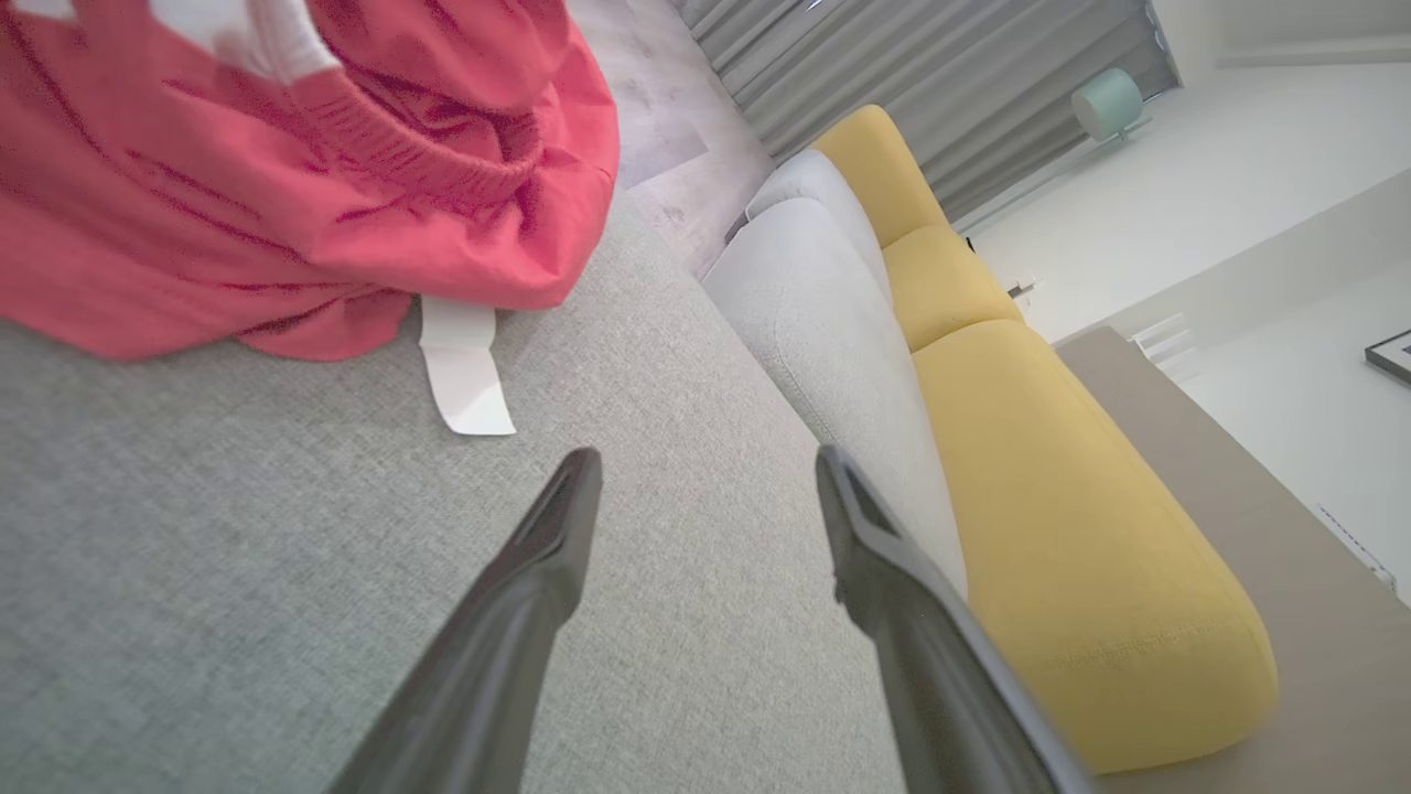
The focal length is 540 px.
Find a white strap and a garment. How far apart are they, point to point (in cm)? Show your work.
White strap: at (470, 368), depth ≈ 17.8 cm
Garment: at (276, 164), depth ≈ 10.5 cm
Difference across the image ≈ 3.6 cm
Depth difference = 17.8 − 10.5 = 7.3 cm
Total distance = √(difference across the image² + depth difference²) = √(3.6² + 7.3²) = 8.1 cm
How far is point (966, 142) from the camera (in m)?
3.125
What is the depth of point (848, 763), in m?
0.248
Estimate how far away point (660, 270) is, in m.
0.348
